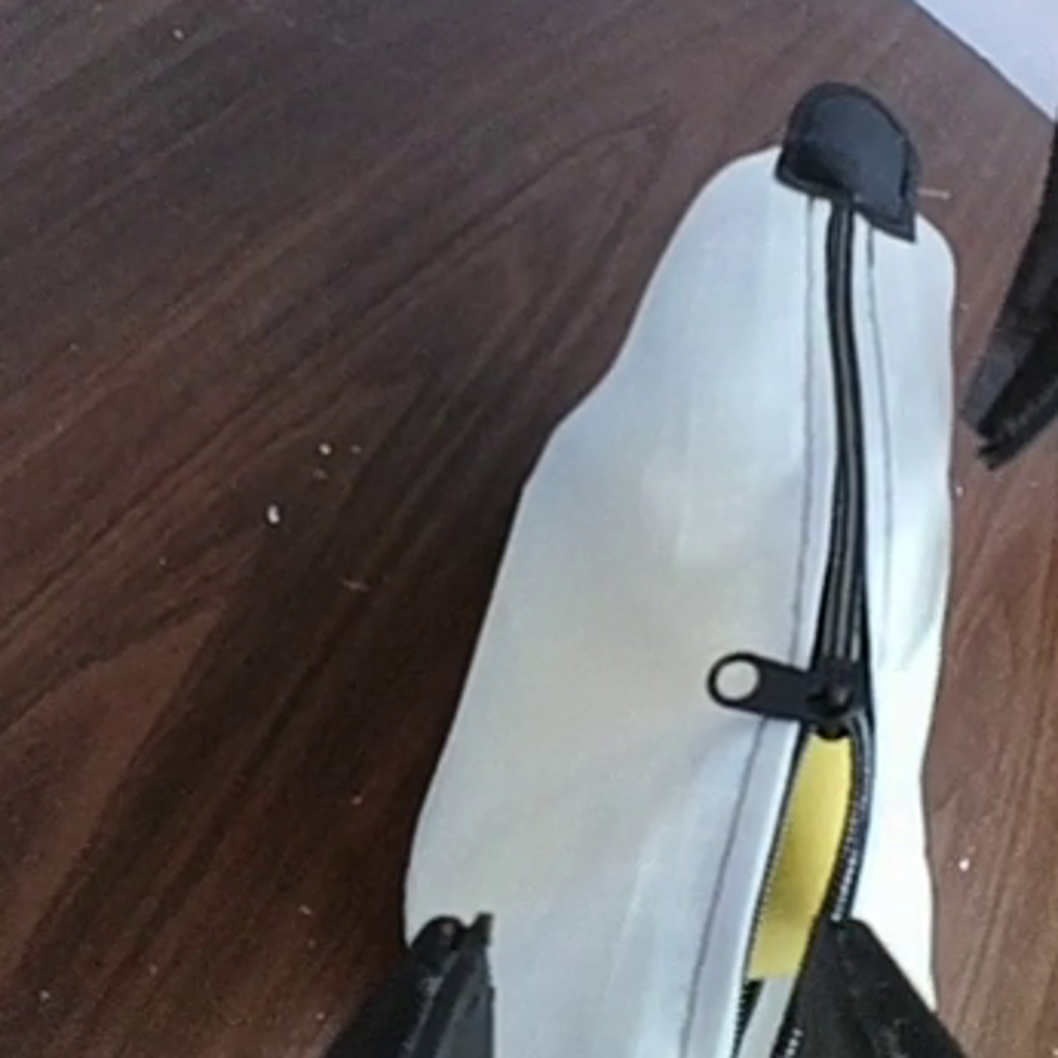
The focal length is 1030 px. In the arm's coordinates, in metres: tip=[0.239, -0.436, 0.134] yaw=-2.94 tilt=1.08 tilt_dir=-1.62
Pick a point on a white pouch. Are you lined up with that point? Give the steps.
White pouch: at (605, 801)
Spot straight below the gripper: (567, 980)
Offset right in the picture ≈ 0.006 m
Offset up in the picture ≈ 0.024 m
Picture right, in the arm's axes = (cos(yaw), sin(yaw)) = (cos(-2.94), sin(-2.94)) = (-0.980, -0.200)
Picture up, in the arm's axes = (-sin(yaw), cos(yaw)) = (0.200, -0.980)
Move = offset right * picture right + offset up * picture up = 0.006 * (-0.980, -0.200) + 0.024 * (0.200, -0.980) = (-0.001, -0.025) m
New position = tip + move = (0.239, -0.436) + (-0.001, -0.025) = (0.238, -0.461) m
Length of the move = sqrt((-0.001)^2 + (-0.025)^2) = 0.025 m
Lined up (within 0.02 m)? 0.025 >= 0.02, so no
